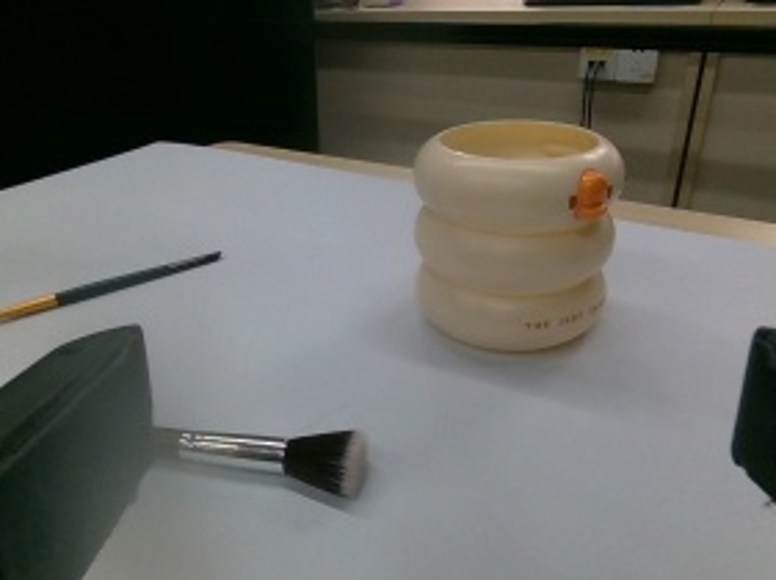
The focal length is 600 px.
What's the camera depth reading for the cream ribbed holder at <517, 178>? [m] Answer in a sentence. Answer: It's about 0.260m away.
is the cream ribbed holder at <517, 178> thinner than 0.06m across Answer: Nope
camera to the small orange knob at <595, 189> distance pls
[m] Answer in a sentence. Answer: Its depth is about 0.261m.
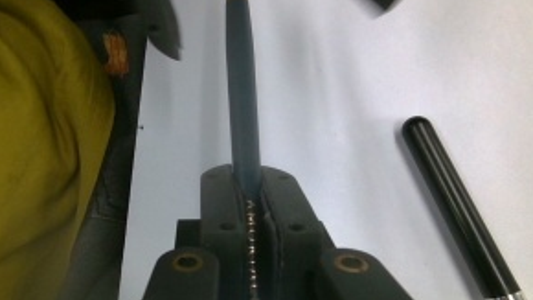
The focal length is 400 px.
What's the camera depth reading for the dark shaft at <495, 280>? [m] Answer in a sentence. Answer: It's about 0.145m away.
